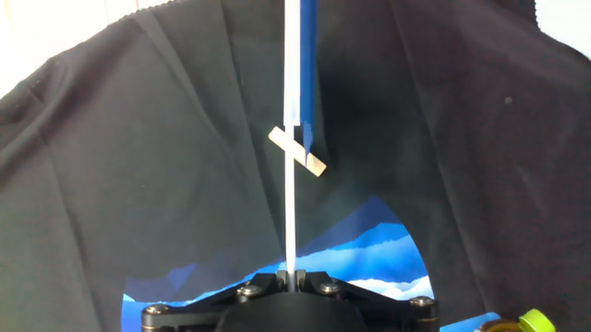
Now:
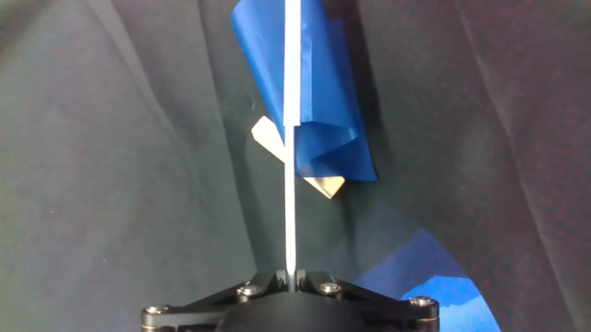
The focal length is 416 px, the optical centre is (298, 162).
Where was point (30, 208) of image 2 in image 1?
[128, 184]
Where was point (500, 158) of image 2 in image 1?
[426, 150]
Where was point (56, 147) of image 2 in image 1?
[142, 144]
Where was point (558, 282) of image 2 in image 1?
[457, 228]
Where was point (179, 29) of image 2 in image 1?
[217, 64]
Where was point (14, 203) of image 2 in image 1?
[118, 180]
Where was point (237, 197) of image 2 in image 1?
[259, 176]
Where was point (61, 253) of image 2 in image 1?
[150, 211]
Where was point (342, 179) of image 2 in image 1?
[324, 165]
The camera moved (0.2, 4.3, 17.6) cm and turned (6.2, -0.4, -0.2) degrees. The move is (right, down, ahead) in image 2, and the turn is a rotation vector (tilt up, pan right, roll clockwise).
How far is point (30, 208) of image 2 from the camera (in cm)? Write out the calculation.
Match in image 1: (128, 184)
Lens distortion: small
Corrected for the turn = (128, 184) rotated by (-6.2, 0.4, 0.2) degrees = (129, 229)
Shift in x = 129 - 30 = 99 px
Pixels from centre = 129 - 298 = -169 px
Depth = (focal length · move right - pixels from centre · move ahead) / shift = (416 · 0.2 - (-169) · 17.6) / 99 = (83.2 - (-2974.4)) / 99 = 3057.6 / 99 = 30.9 cm
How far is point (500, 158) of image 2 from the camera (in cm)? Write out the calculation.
Match in image 1: (426, 150)
Lens distortion: small
Corrected for the turn = (426, 150) rotated by (-6.2, 0.4, 0.2) degrees = (430, 196)
Shift in x = 430 - 500 = -70 px
Pixels from centre = 430 - 298 = 132 px
Depth = (focal length · move right - pixels from centre · move ahead) / shift = (416 · 0.2 - 132 · 17.6) / (-70) = (83.2 - 2323.2) / (-70) = -2240 / (-70) = 32.0 cm
